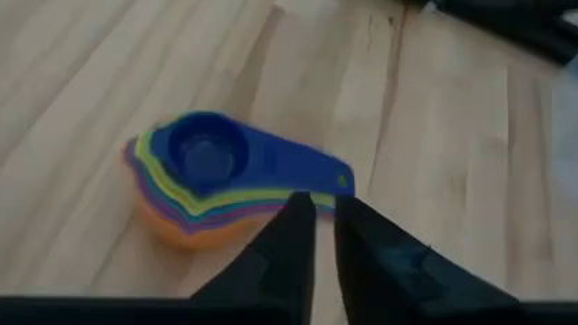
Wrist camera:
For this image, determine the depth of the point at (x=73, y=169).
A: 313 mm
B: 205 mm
A: 313 mm
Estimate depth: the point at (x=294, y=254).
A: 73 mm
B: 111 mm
A: 73 mm
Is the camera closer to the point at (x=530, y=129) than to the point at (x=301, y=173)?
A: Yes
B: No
B: No
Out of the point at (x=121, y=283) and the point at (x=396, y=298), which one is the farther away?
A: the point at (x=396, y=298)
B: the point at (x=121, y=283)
B: the point at (x=121, y=283)
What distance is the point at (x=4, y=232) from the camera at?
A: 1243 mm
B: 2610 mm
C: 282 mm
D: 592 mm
C: 282 mm
